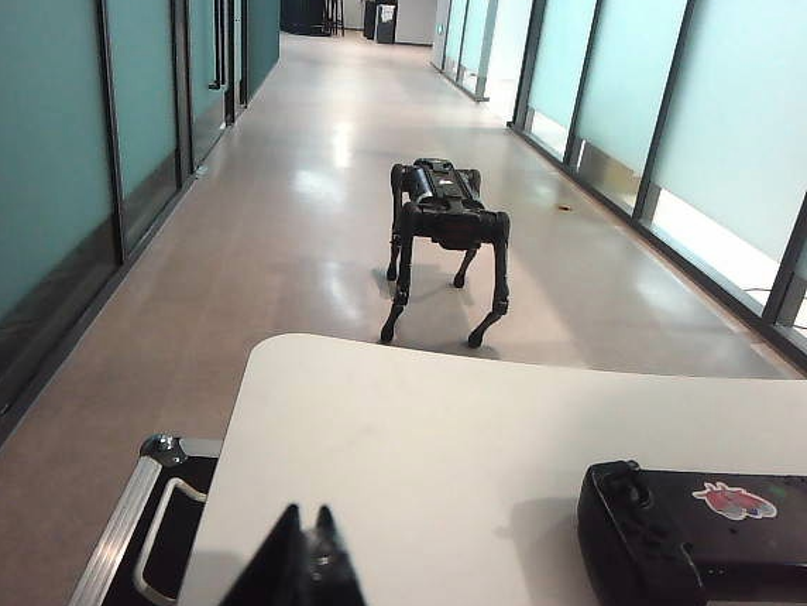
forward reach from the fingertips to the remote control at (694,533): 0.20 metres
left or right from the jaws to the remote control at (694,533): right
